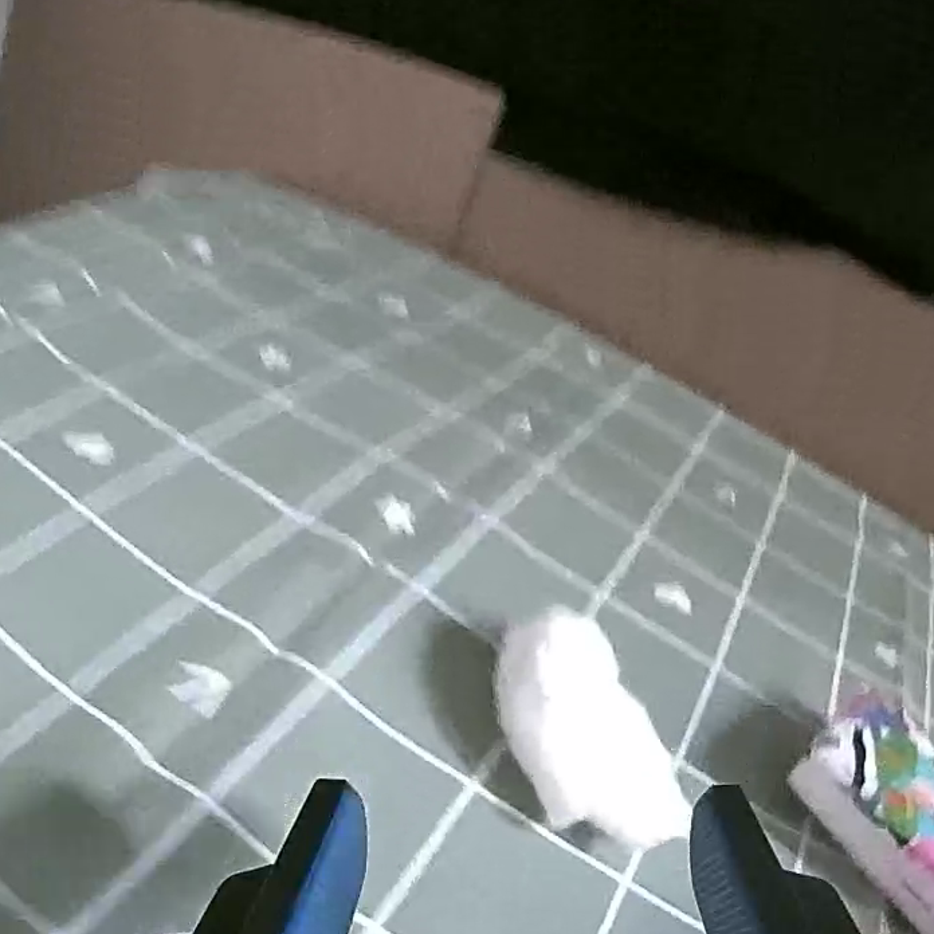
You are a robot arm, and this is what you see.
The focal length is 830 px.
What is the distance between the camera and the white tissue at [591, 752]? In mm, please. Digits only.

200

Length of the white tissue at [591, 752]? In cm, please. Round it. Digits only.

6

